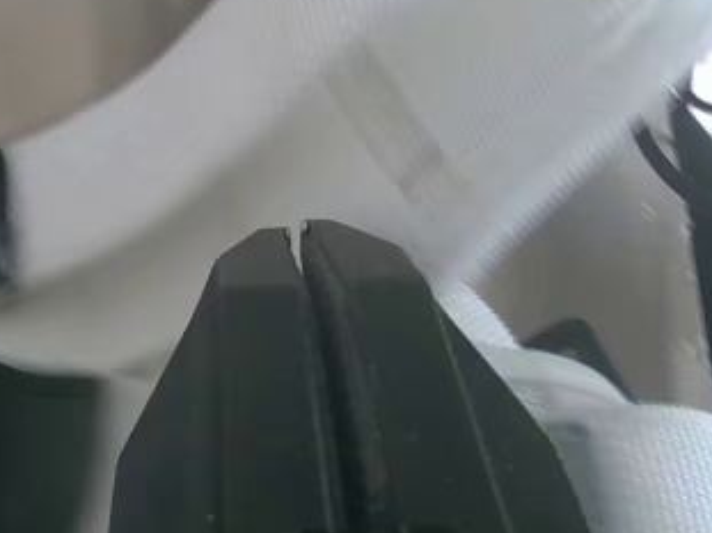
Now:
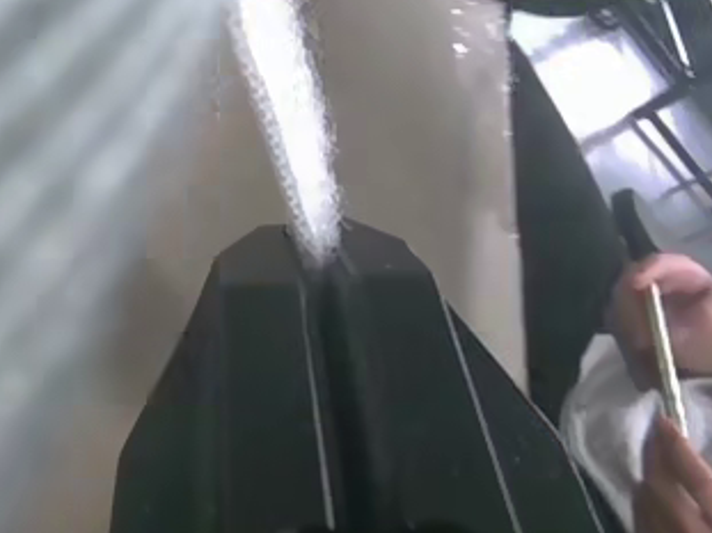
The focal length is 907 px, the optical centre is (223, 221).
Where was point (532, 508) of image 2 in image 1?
on the gripper
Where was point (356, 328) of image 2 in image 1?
on the gripper
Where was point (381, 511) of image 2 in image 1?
on the gripper
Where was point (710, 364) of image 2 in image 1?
out of view
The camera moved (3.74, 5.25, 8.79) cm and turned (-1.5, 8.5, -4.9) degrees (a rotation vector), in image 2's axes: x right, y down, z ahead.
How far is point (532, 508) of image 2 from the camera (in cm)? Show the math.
Same point in image 1: it moves with the camera, so can't triangulate
Estimated depth ≈ 5.9 cm
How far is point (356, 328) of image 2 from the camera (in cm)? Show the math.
Same point in image 1: it moves with the camera, so can't triangulate
Estimated depth ≈ 7.0 cm
